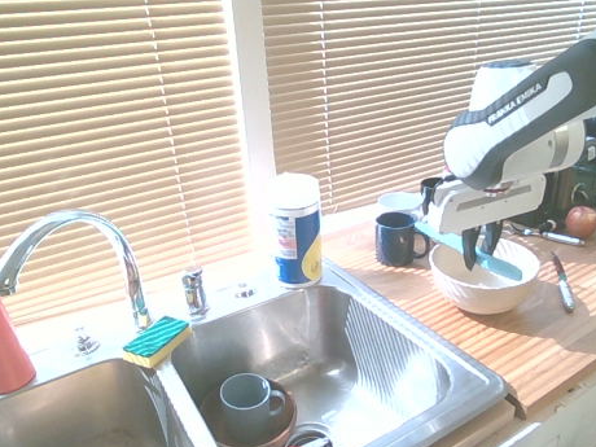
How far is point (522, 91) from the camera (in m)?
0.532
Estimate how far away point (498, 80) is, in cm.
68.2
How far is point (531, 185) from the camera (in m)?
0.814
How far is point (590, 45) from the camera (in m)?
0.467
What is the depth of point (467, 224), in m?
0.803
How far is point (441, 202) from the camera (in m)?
0.768
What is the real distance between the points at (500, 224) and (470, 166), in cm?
26.2
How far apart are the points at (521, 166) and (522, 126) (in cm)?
9.5
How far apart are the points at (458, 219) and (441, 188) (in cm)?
6.1
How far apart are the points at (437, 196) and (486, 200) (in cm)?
8.5
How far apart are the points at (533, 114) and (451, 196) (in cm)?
25.0
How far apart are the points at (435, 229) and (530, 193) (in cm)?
17.1
